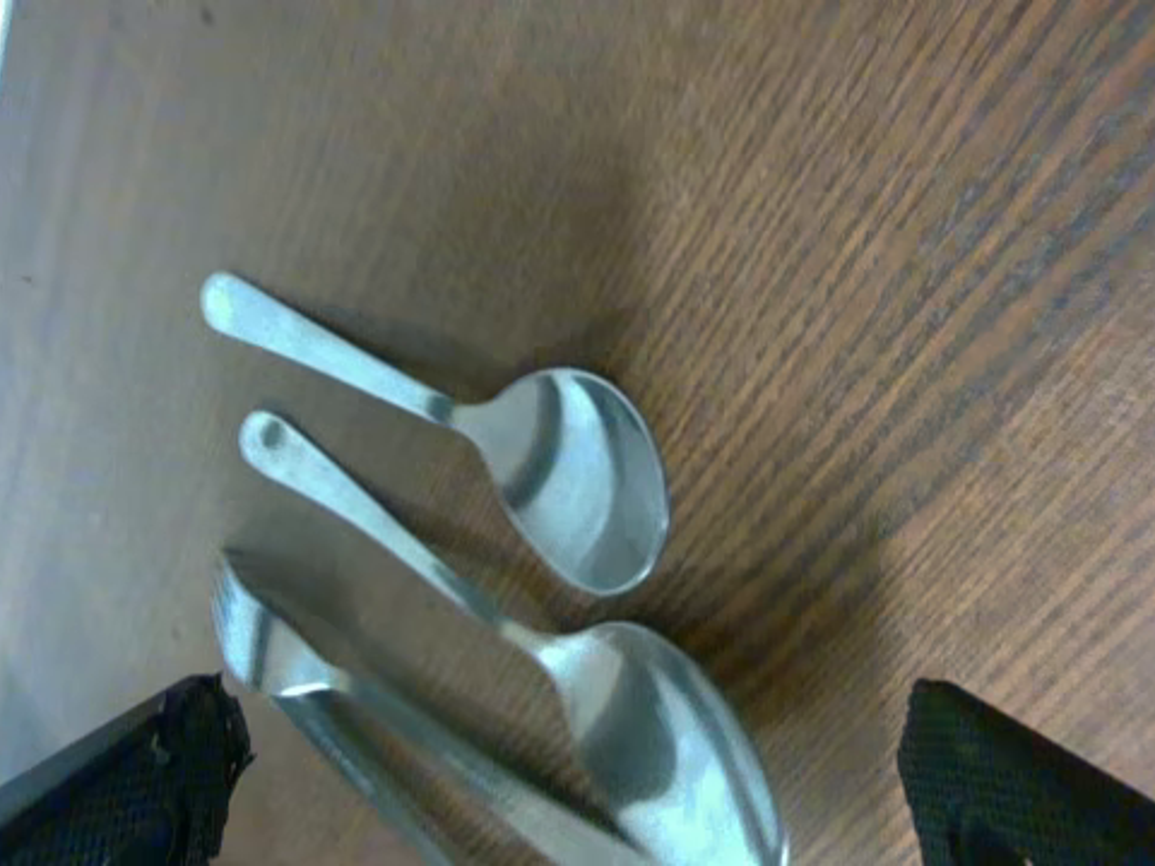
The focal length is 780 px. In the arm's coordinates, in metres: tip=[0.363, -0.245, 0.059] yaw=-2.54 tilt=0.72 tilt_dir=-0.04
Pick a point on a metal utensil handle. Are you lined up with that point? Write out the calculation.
Metal utensil handle: at (277, 448)
Where the gripper would land if lowered vertically: (767, 604)
Offset right in the image ≈ -0.154 m
Offset up in the image ≈ 0.025 m
Image right, in the arm's axes = (cos(yaw), sin(yaw)) = (cos(-2.54), sin(-2.54)) = (-0.824, -0.566)
Image up, in the arm's axes = (-sin(yaw), cos(yaw)) = (0.566, -0.824)
Move = offset right × image right + offset up × image up = -0.154 × (-0.824, -0.566) + 0.025 × (0.566, -0.824) = (0.141, 0.067) m
Goal = tip + move = (0.363, -0.245) + (0.141, 0.067) = (0.504, -0.178) m
Length of the move = √(0.141² + 0.067²) = 0.156 m
Lined up (within 0.02 m)? 0.156 ≥ 0.02, so no
